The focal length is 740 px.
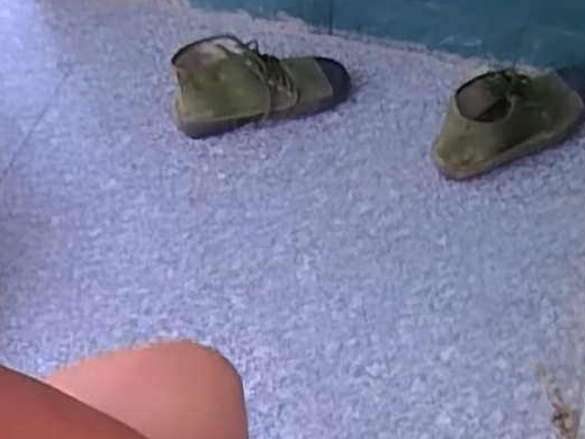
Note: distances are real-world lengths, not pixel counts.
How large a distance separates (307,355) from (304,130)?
1.090 ft

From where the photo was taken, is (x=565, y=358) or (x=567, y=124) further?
(x=567, y=124)

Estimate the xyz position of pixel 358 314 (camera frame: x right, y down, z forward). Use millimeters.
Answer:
(80, 116, 920)

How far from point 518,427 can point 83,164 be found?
2.099ft

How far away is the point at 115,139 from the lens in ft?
3.389

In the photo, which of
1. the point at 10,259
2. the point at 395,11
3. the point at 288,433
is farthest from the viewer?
the point at 395,11

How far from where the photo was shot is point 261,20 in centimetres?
114.7

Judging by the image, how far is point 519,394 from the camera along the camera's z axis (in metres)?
0.867

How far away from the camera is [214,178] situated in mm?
1012

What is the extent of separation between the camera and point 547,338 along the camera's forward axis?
893 mm

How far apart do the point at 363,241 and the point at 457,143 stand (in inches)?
6.92

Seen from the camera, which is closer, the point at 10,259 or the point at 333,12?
the point at 10,259

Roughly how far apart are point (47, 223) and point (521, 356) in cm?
61.9

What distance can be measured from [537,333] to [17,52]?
83.0 centimetres

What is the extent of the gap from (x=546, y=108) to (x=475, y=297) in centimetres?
28.1

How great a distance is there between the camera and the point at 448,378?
2.894 ft

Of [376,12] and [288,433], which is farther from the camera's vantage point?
[376,12]

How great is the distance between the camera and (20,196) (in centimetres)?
99.4

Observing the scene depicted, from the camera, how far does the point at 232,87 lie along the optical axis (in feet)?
3.227

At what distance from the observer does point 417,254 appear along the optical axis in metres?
0.962

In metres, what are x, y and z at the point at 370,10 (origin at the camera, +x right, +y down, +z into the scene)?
(0.115, -0.307, 1.083)

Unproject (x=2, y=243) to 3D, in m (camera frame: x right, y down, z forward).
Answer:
(-0.378, 0.031, 0.964)

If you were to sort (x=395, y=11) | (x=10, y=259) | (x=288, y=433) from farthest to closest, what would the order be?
(x=395, y=11) > (x=10, y=259) > (x=288, y=433)
